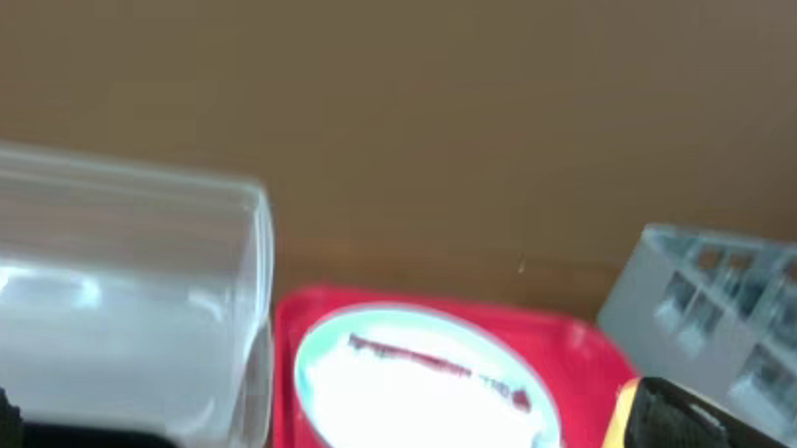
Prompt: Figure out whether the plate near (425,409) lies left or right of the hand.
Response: right

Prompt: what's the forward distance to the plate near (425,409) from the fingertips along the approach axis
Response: 264 millimeters

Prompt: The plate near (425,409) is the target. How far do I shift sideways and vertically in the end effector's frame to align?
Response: right: 72 millimeters, down: 269 millimeters

